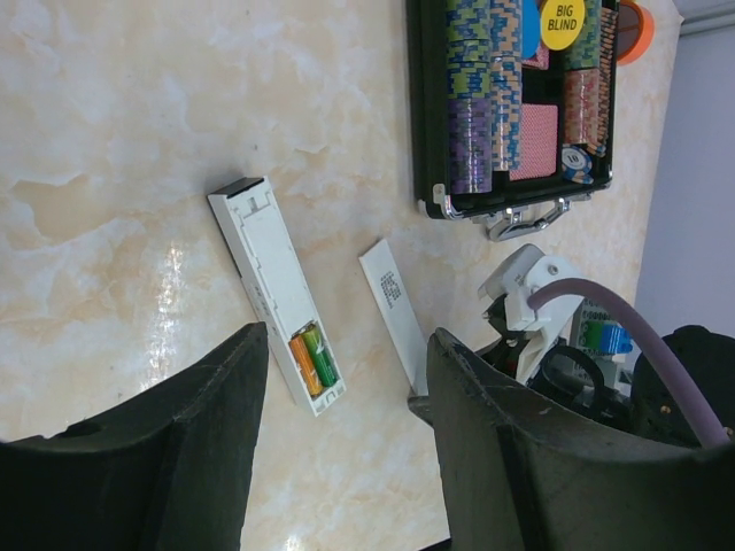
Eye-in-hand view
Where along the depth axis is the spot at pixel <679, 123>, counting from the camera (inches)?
~32.2 inches

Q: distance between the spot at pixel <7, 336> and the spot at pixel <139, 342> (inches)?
~2.3 inches

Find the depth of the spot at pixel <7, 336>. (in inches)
~8.2 inches

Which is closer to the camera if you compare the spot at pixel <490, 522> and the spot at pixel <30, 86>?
the spot at pixel <490, 522>

